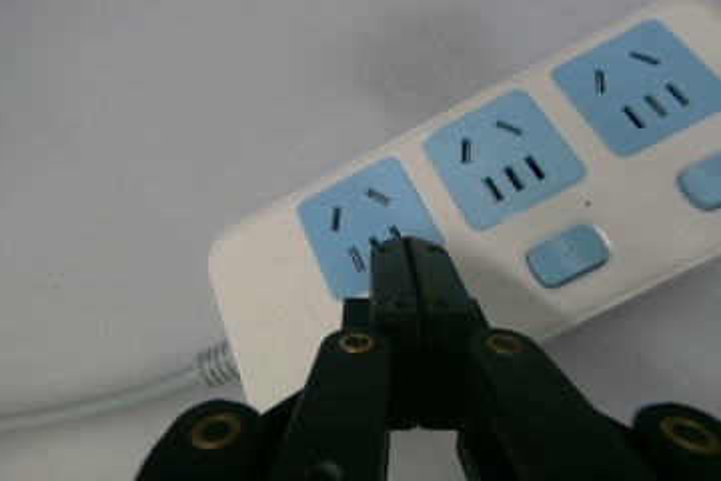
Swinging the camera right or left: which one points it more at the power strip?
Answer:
right
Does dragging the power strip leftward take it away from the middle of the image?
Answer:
no
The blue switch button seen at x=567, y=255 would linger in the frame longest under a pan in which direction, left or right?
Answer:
right
